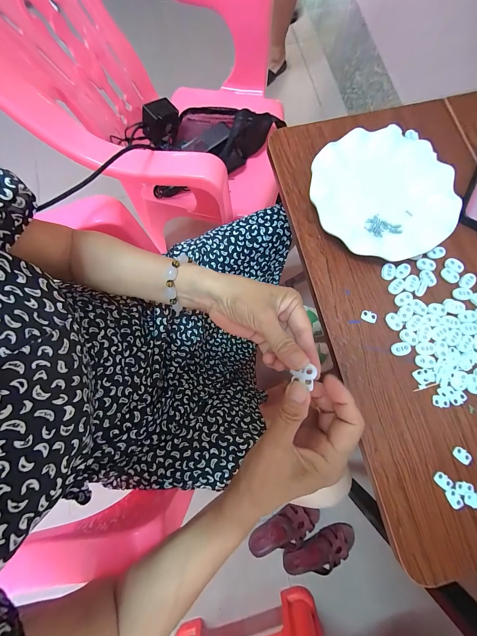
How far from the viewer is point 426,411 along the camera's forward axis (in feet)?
0.911

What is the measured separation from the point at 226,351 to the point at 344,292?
287 mm

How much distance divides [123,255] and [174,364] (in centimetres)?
19.9

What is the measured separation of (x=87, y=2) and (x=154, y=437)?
797mm

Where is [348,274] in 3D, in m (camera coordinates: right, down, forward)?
(0.145, -0.058, 0.311)

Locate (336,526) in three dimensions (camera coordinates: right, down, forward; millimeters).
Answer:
(291, 623, 705)

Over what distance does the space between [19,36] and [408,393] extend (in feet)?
2.515

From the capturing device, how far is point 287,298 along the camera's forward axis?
23.2 cm

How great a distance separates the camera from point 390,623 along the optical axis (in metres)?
0.803

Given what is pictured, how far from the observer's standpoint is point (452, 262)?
1.007ft

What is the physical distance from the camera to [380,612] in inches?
27.45

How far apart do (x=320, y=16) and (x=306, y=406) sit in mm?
2012

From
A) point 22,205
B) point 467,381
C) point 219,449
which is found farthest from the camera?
point 219,449

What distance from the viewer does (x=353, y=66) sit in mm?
1146

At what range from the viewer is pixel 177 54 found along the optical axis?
2.042ft

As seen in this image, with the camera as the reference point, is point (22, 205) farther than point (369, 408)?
No

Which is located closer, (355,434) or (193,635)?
(355,434)

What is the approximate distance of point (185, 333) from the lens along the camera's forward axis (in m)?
0.424

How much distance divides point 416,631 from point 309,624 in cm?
48.4

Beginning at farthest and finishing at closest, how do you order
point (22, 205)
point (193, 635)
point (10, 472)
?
point (193, 635)
point (22, 205)
point (10, 472)

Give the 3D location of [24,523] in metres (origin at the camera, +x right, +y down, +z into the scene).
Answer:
(-0.146, 0.140, 0.161)

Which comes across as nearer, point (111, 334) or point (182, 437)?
point (111, 334)

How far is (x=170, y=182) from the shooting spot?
38.8 cm
